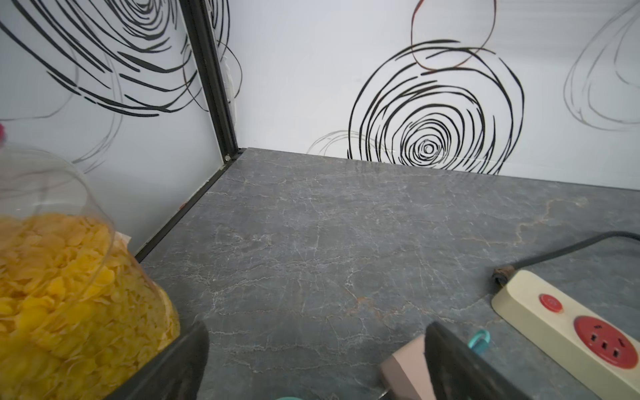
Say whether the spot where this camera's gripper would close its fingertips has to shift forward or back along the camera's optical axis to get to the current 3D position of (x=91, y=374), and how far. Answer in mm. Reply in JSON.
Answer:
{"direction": "forward", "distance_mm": 26}

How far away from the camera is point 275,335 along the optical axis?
0.687ft

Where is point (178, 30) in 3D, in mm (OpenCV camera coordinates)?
(-231, -267, 370)

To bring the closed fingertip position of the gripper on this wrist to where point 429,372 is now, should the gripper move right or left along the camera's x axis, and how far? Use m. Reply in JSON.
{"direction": "right", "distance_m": 0.045}

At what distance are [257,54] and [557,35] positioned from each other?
489 mm

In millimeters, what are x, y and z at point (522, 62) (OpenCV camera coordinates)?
(331, -212, 361)

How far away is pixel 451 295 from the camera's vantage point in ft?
0.787

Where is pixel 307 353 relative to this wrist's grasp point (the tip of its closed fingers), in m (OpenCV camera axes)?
(-0.009, 0.075, 0.103)

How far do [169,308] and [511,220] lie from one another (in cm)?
43.9

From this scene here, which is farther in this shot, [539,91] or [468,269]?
[539,91]

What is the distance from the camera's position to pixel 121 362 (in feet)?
0.451

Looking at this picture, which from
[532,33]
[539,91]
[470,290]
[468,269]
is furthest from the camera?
[539,91]

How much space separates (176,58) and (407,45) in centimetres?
38.9

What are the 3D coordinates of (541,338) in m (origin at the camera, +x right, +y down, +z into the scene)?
(0.198, 0.112, 0.198)

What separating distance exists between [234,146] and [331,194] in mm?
288

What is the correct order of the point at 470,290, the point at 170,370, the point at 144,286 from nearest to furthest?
the point at 170,370
the point at 144,286
the point at 470,290

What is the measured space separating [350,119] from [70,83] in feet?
1.326

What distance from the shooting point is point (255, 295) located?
0.782 feet

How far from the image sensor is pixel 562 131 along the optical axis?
0.398m

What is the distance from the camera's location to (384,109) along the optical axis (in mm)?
440

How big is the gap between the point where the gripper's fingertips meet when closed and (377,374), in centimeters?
13.5

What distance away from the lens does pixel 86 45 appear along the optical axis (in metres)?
0.253

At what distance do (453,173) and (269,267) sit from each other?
36.9cm

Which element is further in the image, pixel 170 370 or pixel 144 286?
pixel 144 286

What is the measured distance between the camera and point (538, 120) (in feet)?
1.304

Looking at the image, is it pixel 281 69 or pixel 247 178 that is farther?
pixel 281 69

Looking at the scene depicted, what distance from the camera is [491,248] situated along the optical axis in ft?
0.949
